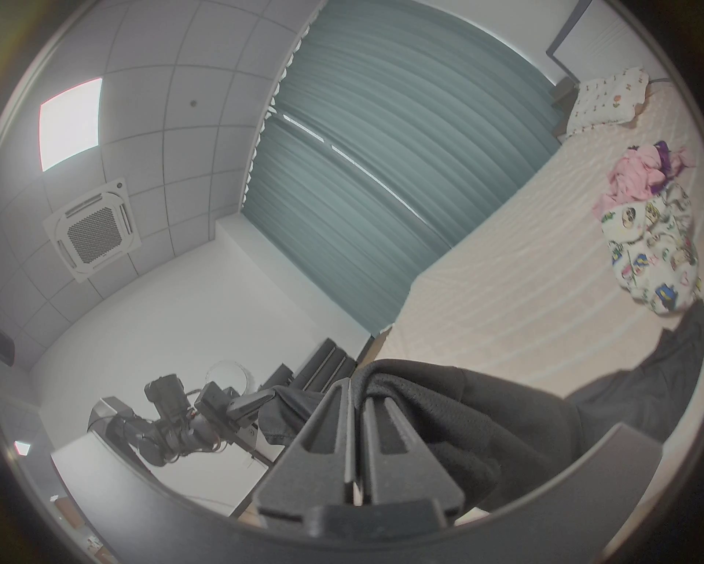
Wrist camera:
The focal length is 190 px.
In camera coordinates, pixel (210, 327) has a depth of 2.003 meters.
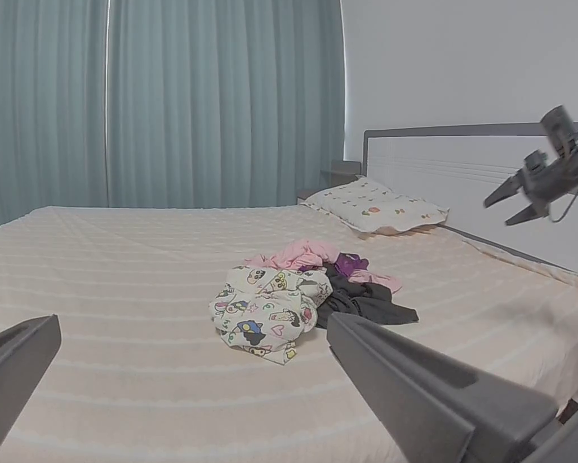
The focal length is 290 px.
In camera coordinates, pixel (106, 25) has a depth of 1.358 meters.
